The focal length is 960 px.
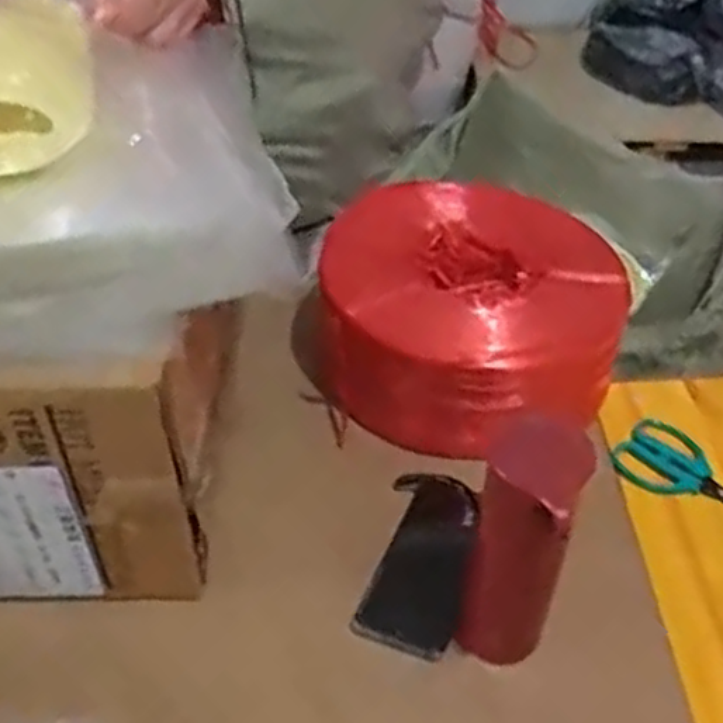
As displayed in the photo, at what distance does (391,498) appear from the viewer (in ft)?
2.66

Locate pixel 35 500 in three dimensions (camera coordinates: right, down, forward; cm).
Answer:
(-21.8, 9.4, 65.9)

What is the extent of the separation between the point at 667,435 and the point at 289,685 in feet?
1.34

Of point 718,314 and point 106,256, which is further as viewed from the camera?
point 718,314

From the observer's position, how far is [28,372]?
1.951 feet

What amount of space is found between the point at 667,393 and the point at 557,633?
292 millimetres

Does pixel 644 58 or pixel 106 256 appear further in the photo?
pixel 644 58

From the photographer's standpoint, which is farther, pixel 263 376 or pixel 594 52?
pixel 594 52

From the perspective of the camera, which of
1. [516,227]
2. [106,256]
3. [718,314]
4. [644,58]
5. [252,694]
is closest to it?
[106,256]

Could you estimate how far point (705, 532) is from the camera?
0.82 metres

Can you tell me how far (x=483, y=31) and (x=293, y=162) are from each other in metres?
0.67

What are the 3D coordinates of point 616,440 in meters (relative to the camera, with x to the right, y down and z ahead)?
(0.240, 0.075, 0.882)

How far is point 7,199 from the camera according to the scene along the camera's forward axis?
602 mm

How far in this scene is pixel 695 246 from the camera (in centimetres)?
116.5

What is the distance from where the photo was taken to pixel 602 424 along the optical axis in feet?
2.92

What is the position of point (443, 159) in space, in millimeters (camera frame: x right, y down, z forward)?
(110, -267, 1281)

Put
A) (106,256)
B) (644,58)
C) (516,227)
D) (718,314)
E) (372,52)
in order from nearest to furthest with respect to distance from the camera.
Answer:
(106,256), (516,227), (718,314), (372,52), (644,58)

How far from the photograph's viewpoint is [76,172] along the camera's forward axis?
624 mm

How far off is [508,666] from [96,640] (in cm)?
31.5

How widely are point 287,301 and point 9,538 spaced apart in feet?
1.29

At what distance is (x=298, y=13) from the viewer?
187.4 centimetres

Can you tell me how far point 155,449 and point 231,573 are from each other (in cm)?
18.0

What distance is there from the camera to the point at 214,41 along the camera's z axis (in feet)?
2.90
